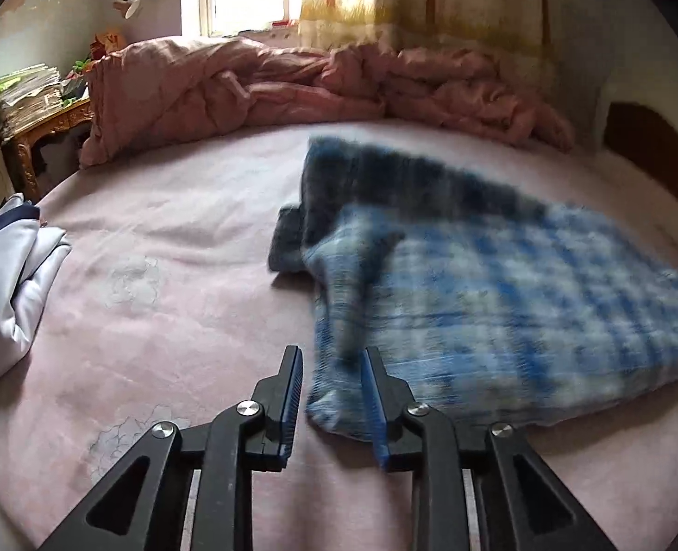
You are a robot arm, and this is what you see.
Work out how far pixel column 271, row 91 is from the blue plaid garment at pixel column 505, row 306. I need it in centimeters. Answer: Around 63.1 centimetres.
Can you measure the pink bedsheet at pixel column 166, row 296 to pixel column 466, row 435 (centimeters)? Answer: Around 20.2 centimetres.
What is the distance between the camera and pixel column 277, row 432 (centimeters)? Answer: Around 7.0 centimetres.
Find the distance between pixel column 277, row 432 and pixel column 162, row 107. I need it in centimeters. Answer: Around 63.4 centimetres.
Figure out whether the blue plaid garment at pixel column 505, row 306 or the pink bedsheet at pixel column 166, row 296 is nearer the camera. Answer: The blue plaid garment.
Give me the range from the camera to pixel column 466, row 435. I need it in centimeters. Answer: Around 6.7 centimetres.
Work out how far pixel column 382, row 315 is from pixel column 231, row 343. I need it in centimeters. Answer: Around 8.8 centimetres.
